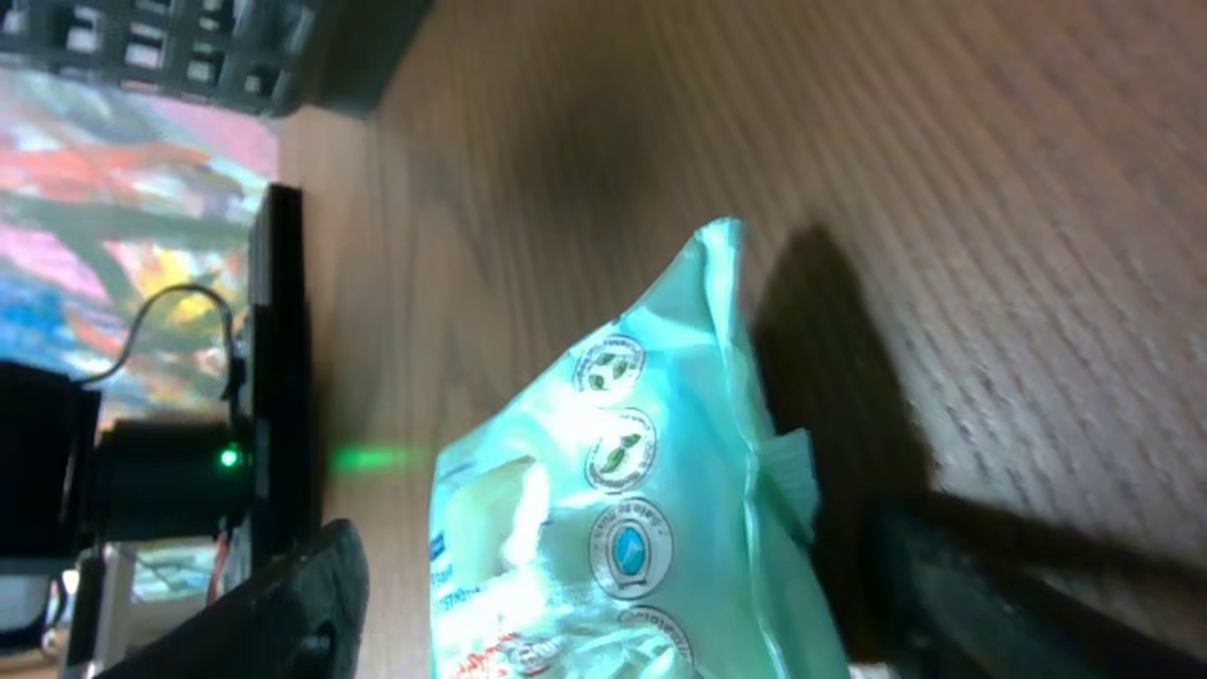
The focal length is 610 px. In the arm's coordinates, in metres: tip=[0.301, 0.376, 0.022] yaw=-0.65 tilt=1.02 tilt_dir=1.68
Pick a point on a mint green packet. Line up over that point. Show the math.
Mint green packet: pixel (623, 568)
Spot straight below the gripper: (610, 560)
Offset right in the picture ≈ 0.002 m
Offset up in the picture ≈ -0.001 m
Picture right, in the arm's axes = (cos(yaw), sin(yaw)) = (cos(-0.65), sin(-0.65)) = (0.796, -0.605)
Picture up, in the arm's axes = (-sin(yaw), cos(yaw)) = (0.605, 0.796)
Move = offset right × picture right + offset up × picture up = 0.002 × (0.796, -0.605) + (-0.001) × (0.605, 0.796) = (0.001, -0.002) m
Goal = tip + move = (0.301, 0.376) + (0.001, -0.002) = (0.302, 0.374) m
Distance to move = √(0.001² + (-0.002)²) = 0.002 m
Lined up before moving (within 0.02 m)? 0.002 < 0.02, so yes
